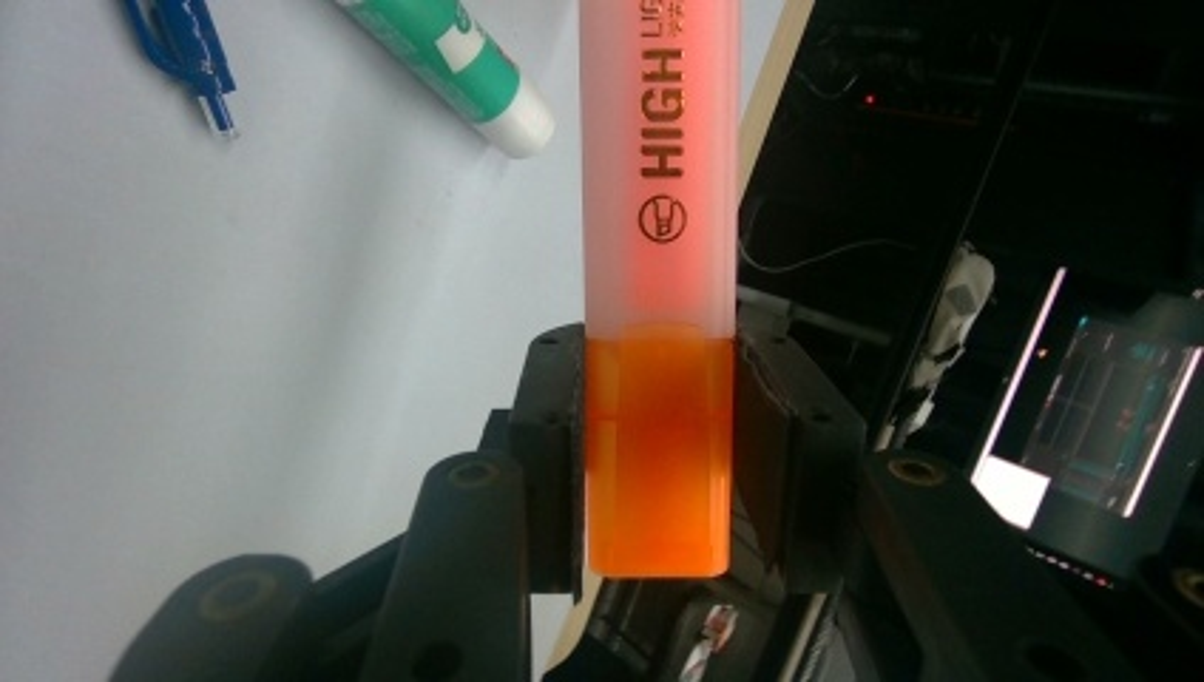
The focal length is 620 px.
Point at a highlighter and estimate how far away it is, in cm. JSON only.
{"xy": [657, 44], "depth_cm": 7.7}
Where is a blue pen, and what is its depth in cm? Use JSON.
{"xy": [185, 55], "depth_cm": 14.0}
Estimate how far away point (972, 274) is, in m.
1.162
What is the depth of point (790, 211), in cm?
177.9
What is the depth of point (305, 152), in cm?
17.9
